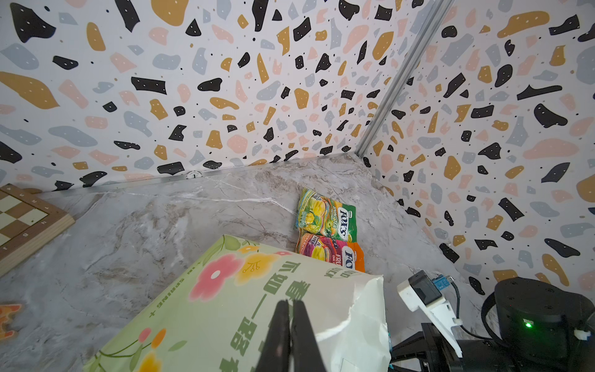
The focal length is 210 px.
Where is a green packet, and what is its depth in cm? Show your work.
Location: (325, 217)
Opposite edges: (298, 207), (356, 225)
Span in pixels = sqrt((356 - 298)^2 + (225 - 207)^2) = 61 px
Actual span ≈ 16.2 cm
Depth = focal length * actual span / span in pixels = 210 * 16.2 / 61 = 55.8 cm
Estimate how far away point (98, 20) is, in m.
0.294
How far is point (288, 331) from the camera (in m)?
0.077
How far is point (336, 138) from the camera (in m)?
0.726
